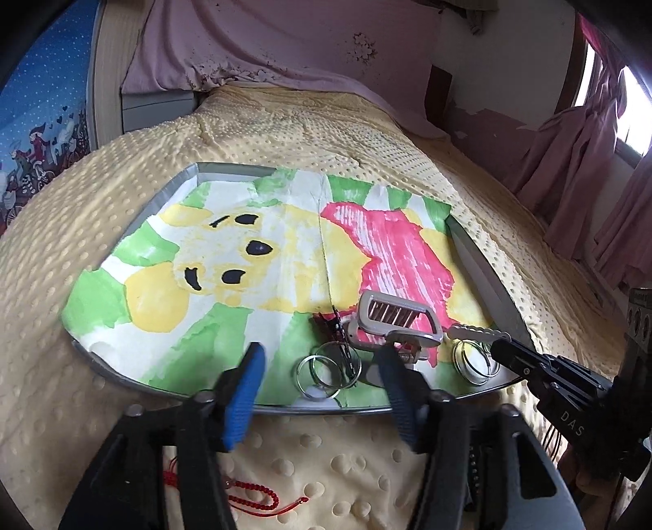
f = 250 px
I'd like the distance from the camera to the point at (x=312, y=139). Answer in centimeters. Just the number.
50.8
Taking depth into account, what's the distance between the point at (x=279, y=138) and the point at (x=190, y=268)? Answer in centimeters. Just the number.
38.2
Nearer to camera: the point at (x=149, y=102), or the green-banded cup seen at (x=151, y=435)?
Not in view
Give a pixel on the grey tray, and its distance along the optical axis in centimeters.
(x=483, y=267), 25.2 centimeters
